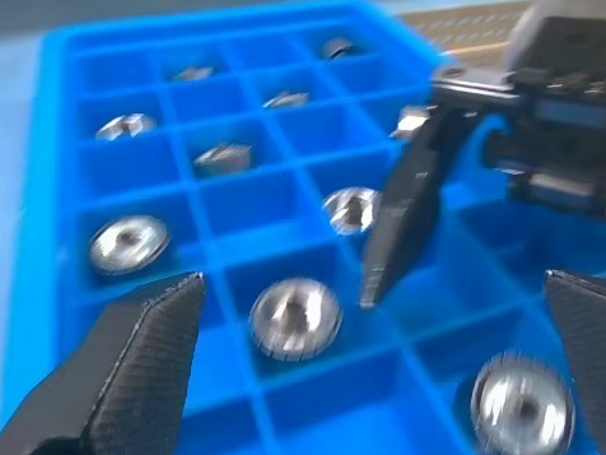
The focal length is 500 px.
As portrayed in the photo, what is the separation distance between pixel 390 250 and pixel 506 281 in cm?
6.2

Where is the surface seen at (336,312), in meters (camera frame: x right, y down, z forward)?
(0.013, 0.033, 0.192)

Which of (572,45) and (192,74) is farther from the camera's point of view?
(192,74)

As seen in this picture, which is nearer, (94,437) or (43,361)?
(94,437)

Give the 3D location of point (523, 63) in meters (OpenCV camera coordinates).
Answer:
(0.067, -0.050, 0.149)

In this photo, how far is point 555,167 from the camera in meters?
0.158

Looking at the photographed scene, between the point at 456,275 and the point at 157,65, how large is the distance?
0.828 ft

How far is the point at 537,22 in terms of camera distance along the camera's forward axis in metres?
0.149

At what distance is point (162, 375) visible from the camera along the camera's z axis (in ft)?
0.259

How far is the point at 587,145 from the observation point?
14.9cm

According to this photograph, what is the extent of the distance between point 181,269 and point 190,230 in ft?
0.067

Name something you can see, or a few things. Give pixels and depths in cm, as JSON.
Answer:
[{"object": "tray", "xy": [54, 75], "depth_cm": 29.3}]

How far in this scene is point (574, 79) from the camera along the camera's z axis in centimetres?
13.8

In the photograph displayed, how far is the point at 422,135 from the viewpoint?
171mm

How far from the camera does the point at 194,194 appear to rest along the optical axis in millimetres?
231

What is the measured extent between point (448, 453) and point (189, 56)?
30.7cm

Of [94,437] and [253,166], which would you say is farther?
[253,166]

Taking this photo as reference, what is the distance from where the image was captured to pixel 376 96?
29.8 cm
